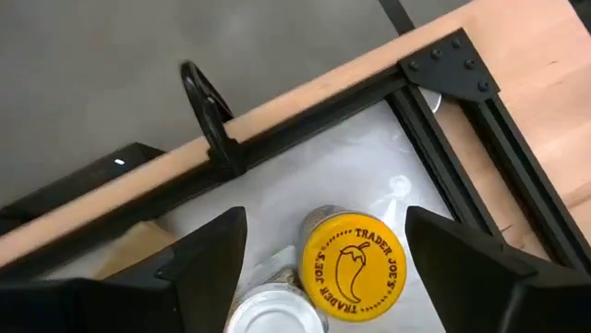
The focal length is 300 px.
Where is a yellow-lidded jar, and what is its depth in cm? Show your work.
Position in the image: (355, 261)
Endpoints: (298, 257), (405, 274)
Span in the image = √((405 − 298)² + (274 − 257)²) = 108 px
True span ≈ 4.7 cm
Depth = focal length × true span / span in the image = 300 × 4.7 / 108 = 13.1 cm
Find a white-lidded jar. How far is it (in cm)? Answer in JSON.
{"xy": [266, 313], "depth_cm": 13.2}
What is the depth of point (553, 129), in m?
0.237
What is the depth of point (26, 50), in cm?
96.0
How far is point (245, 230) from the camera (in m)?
0.104
